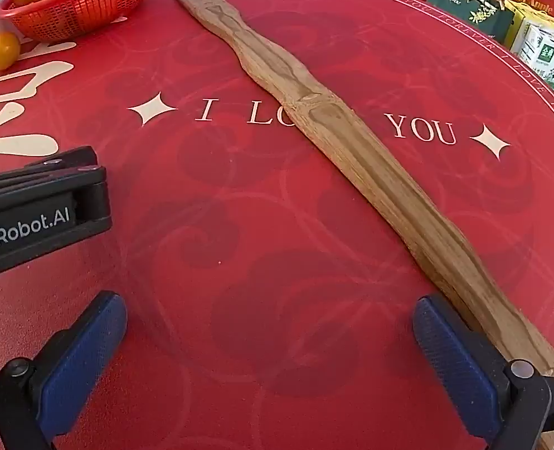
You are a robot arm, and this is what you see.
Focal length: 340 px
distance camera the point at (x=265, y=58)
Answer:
18.4 centimetres
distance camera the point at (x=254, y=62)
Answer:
18.1 centimetres
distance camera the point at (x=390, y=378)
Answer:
10.4 centimetres
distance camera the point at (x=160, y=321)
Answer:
11.3 centimetres
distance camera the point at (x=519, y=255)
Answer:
12.8 centimetres
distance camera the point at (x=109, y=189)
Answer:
14.3 centimetres
